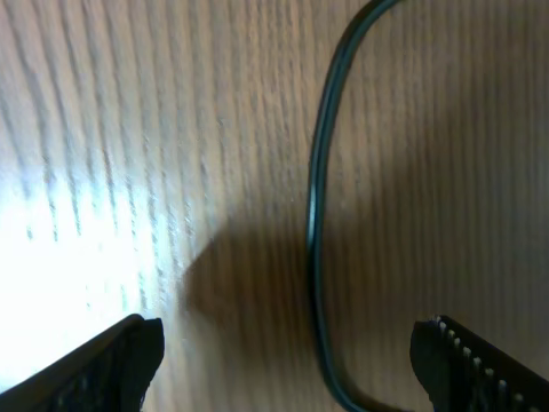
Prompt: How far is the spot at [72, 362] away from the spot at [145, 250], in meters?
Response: about 0.045 meters

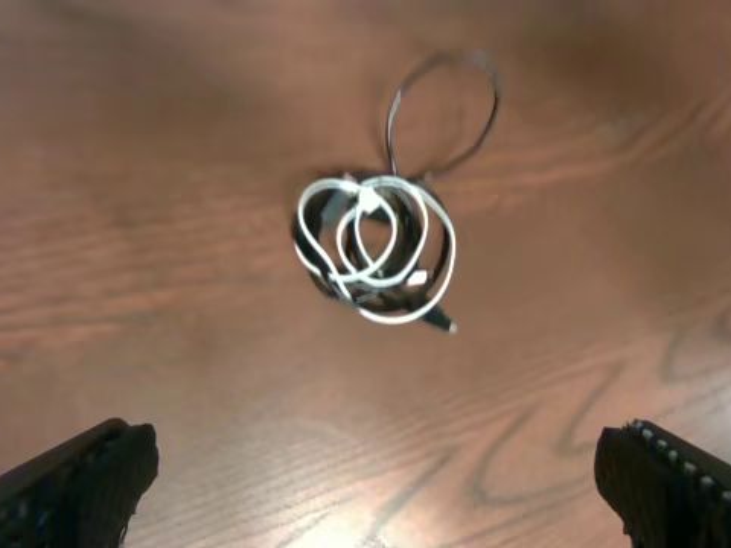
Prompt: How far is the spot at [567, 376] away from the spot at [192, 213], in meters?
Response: about 0.351 meters

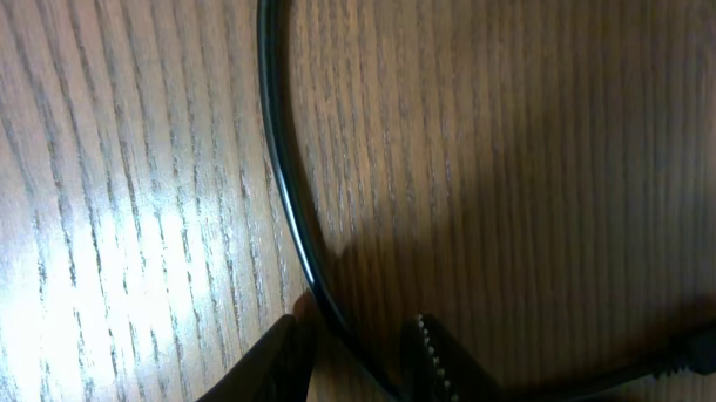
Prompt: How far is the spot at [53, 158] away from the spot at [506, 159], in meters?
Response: about 0.112 meters

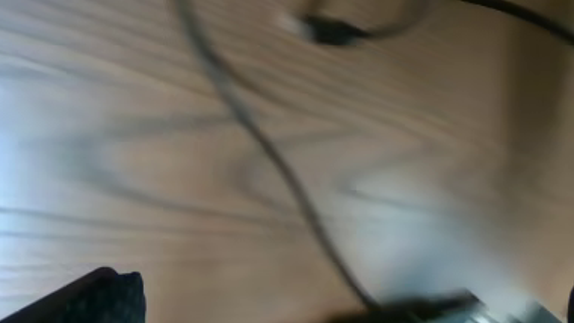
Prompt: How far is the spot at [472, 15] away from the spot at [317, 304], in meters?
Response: about 0.282 meters

